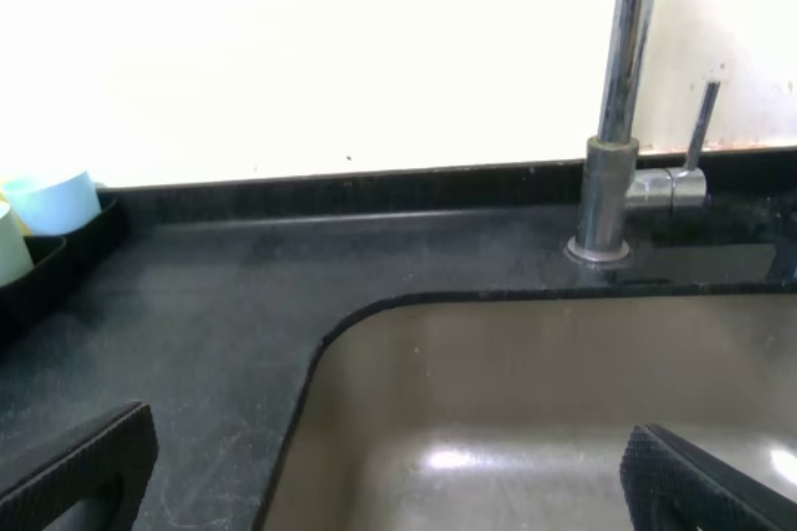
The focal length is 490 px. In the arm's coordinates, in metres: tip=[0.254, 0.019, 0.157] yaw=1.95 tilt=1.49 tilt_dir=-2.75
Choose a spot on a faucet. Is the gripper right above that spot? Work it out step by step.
Faucet: at (622, 189)
Where the gripper would land: below the image
Offset right in the image: about 0.160 m
Offset up in the image: about 0.284 m
Image right, in the arm's axes = (cos(yaw), sin(yaw)) = (cos(1.95), sin(1.95)) = (-0.370, 0.929)
Image up, in the arm's axes = (-sin(yaw), cos(yaw)) = (-0.929, -0.370)
Move = offset right * image right + offset up * image up = 0.160 * (-0.370, 0.929) + 0.284 * (-0.929, -0.370) = (-0.323, 0.044) m
New position = tip + move = (0.254, 0.019) + (-0.323, 0.044) = (-0.069, 0.063) m
Distance to move = sqrt((-0.323)^2 + 0.044^2) = 0.326 m
Lined up (within 0.02 m)? 0.326 >= 0.02, so no
